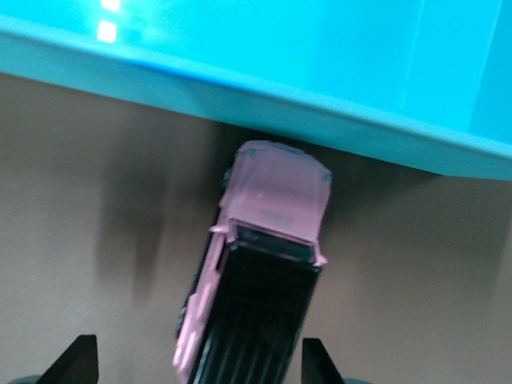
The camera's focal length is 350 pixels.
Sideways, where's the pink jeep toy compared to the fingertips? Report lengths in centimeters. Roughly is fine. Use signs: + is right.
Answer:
2
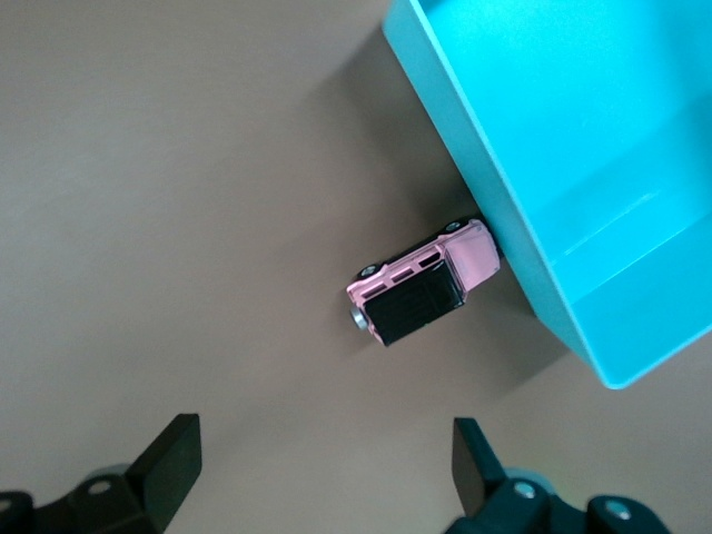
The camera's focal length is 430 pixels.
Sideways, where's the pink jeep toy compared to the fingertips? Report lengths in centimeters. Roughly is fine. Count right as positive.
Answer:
4
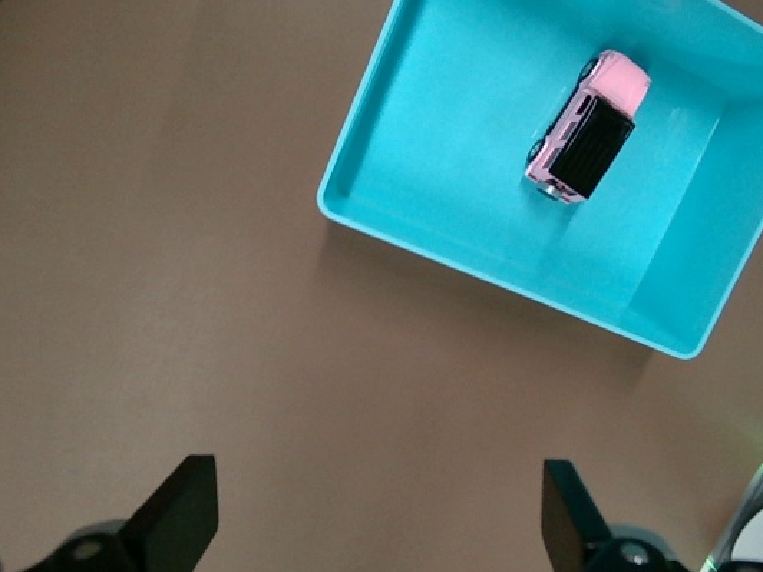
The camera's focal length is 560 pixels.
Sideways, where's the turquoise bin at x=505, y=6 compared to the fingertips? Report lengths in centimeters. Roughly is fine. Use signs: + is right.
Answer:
8
